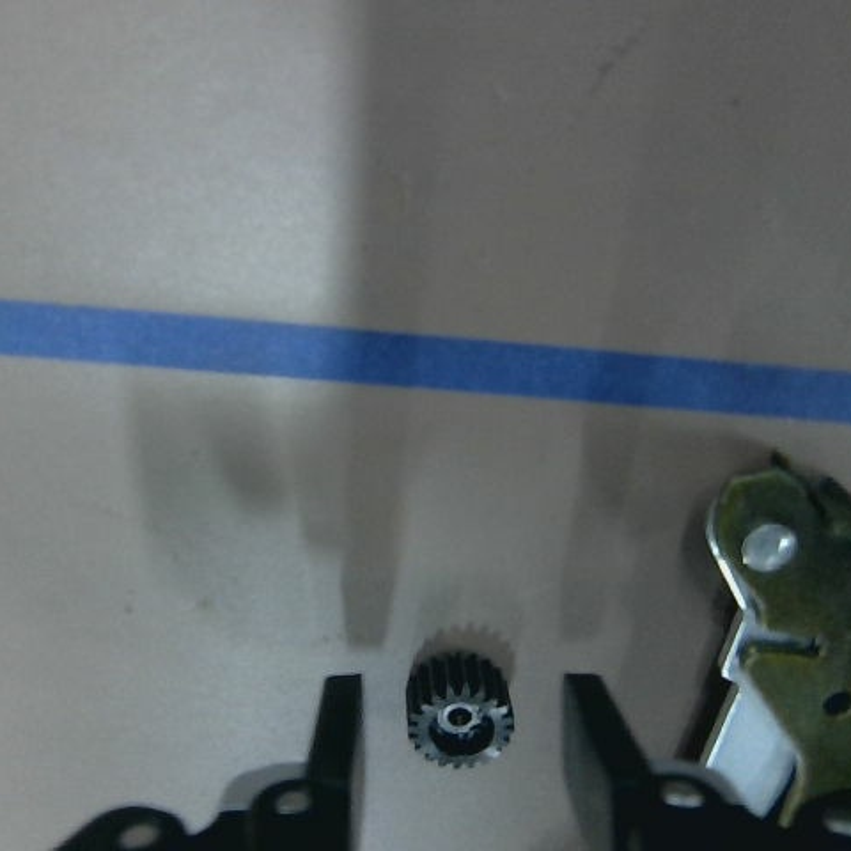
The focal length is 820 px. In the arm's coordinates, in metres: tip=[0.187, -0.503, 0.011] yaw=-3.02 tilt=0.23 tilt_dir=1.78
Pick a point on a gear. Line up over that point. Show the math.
Gear: pixel (463, 720)
Spot straight below the gripper: (459, 706)
Gap right in the picture ≈ 0.001 m
Gap up in the picture ≈ -0.005 m
Picture right, in the arm's axes = (cos(yaw), sin(yaw)) = (cos(-3.02), sin(-3.02)) = (-0.993, -0.121)
Picture up, in the arm's axes = (-sin(yaw), cos(yaw)) = (0.121, -0.993)
Move = gap right × picture right + gap up × picture up = 0.001 × (-0.993, -0.121) + (-0.005) × (0.121, -0.993) = (-0.002, 0.005) m
Target = tip + move = (0.187, -0.503) + (-0.002, 0.005) = (0.185, -0.498) m
Distance to move = √((-0.002)² + 0.005²) = 0.005 m
Lined up before moving (within 0.02 m)? 0.005 < 0.02, so yes
